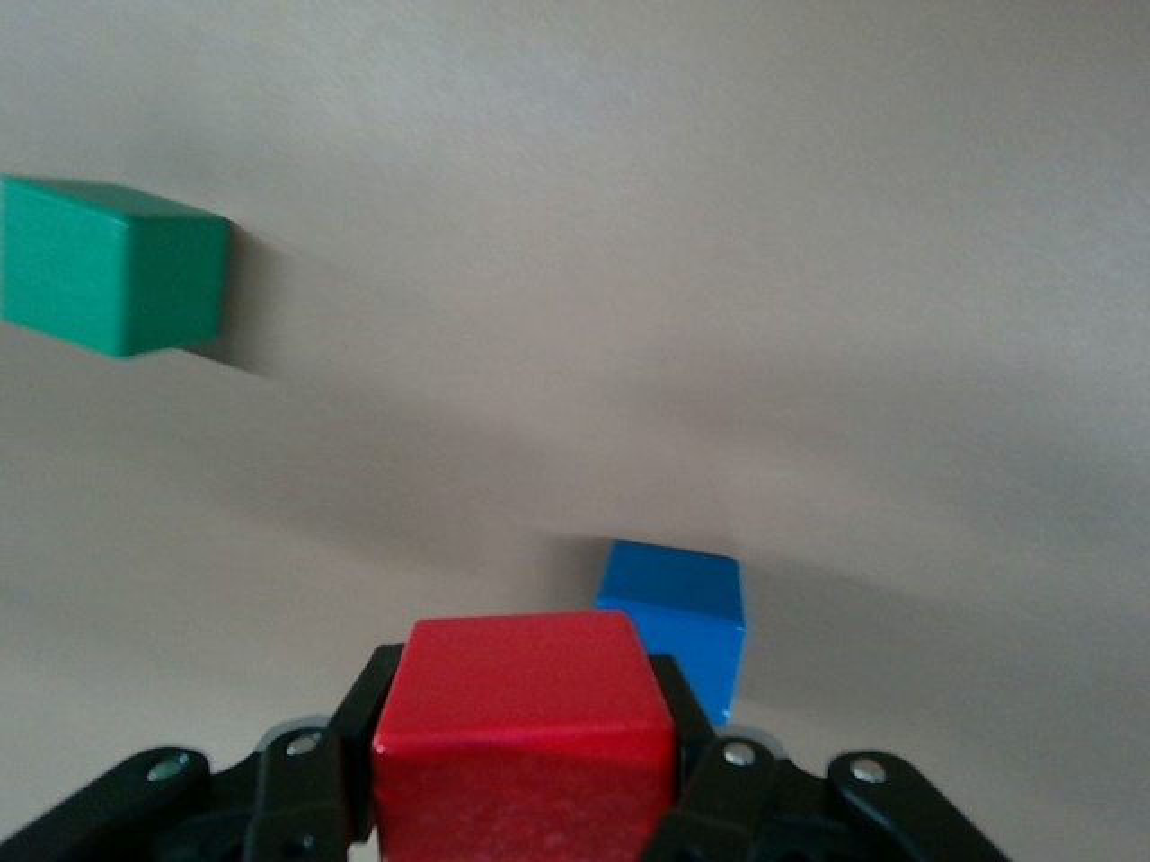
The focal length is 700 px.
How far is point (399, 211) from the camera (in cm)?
25.1
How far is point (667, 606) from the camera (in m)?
0.23
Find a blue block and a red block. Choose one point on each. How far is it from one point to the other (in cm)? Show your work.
Blue block: at (680, 597), depth ≈ 23.4 cm
Red block: at (525, 746), depth ≈ 12.3 cm
Difference in the image plane ≈ 4.3 cm
Depth difference = 23.4 - 12.3 = 11.1 cm
Straight-line distance = √(difference in the image plane² + depth difference²) = √(4.3² + 11.1²) = 11.9 cm
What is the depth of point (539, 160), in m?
0.24
